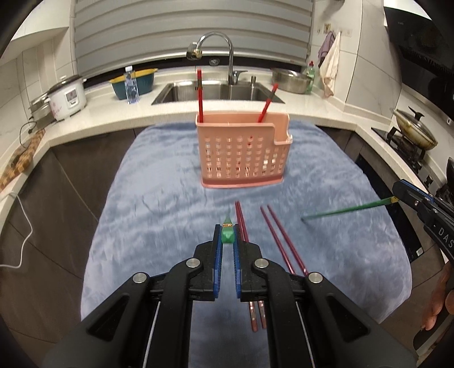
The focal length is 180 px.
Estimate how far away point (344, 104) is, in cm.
71.9
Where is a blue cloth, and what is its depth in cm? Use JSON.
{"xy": [159, 198], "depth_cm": 34.4}
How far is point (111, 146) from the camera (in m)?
0.60
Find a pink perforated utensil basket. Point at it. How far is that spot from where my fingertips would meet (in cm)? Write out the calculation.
Where the fingertips would meet: pixel (227, 229), depth ~ 13.1 cm
Pink perforated utensil basket: pixel (241, 153), depth ~ 32.1 cm
Forward = object depth - fingertip depth = 32.1 - 13.1 = 19.0 cm
Right of the fingertips ~ 2.7 cm
Down from the fingertips ~ -9.2 cm
Total distance = sqrt(forward**2 + right**2 + down**2) = sqrt(19.0**2 + 2.7**2 + (-9.2)**2) = 21.3 cm
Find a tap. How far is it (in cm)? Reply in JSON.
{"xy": [231, 61], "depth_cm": 80.2}
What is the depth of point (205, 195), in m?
0.36
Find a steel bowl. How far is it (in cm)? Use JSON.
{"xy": [291, 79], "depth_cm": 79.9}
